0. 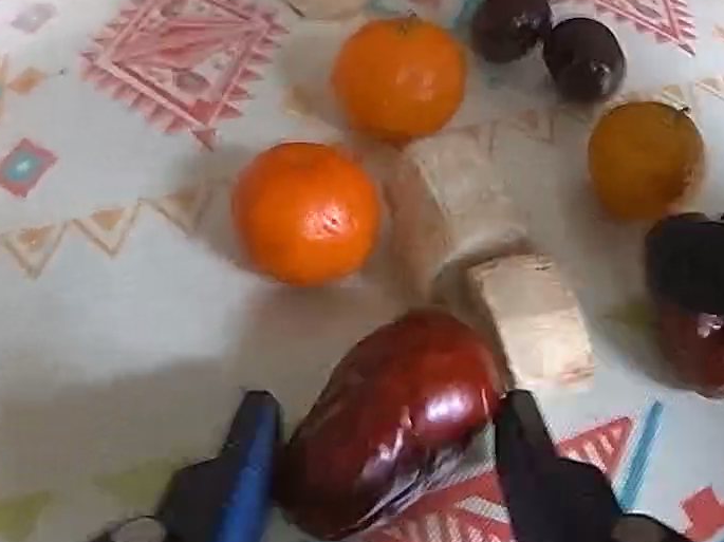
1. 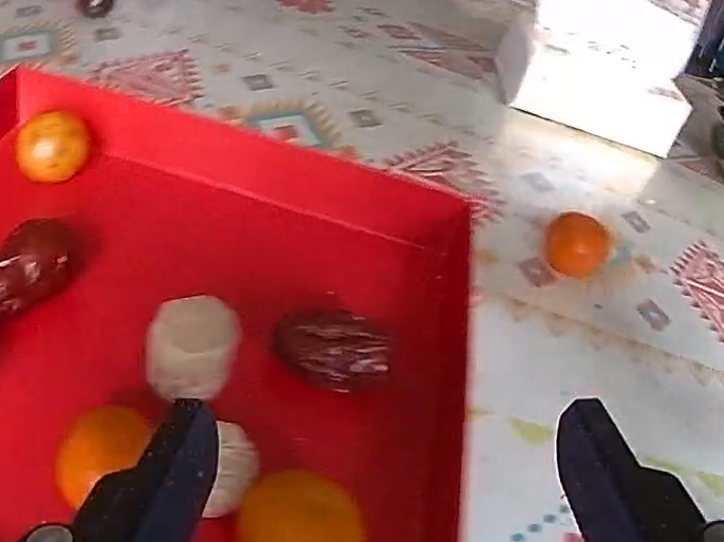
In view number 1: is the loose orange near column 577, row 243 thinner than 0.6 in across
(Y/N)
N.
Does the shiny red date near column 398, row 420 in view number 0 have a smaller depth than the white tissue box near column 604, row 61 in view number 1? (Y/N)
Y.
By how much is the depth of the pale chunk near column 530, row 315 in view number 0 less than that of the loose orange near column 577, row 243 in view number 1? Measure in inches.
7.8 in.
